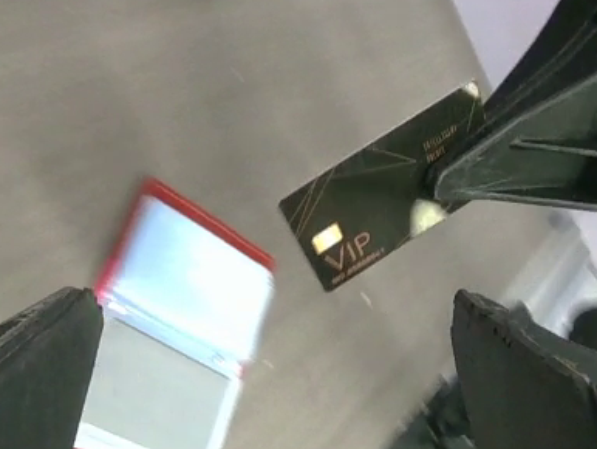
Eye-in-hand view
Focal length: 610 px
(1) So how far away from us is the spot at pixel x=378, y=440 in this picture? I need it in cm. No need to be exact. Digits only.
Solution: 44
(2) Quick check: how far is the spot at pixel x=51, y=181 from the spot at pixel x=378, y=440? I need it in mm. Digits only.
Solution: 286
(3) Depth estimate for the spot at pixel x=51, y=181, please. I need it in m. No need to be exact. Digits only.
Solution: 0.32
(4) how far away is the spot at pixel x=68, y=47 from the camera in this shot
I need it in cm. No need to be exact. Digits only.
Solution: 35
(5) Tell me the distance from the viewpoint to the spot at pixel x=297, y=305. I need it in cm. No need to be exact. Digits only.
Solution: 42
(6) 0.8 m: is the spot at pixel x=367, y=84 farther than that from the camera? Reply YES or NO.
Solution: NO
